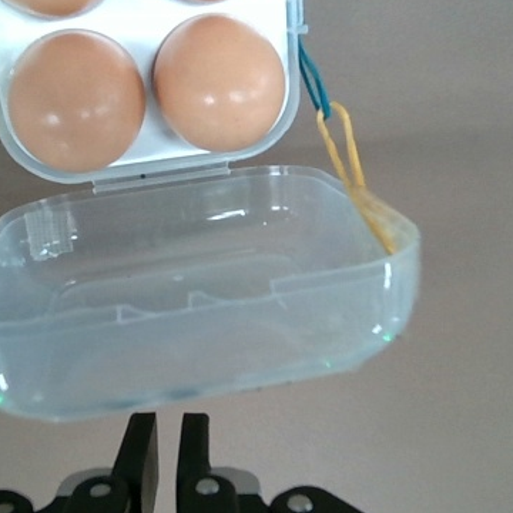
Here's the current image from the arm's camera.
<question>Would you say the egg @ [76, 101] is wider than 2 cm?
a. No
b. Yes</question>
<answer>b. Yes</answer>
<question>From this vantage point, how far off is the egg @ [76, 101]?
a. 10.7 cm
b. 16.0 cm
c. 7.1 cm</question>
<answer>b. 16.0 cm</answer>
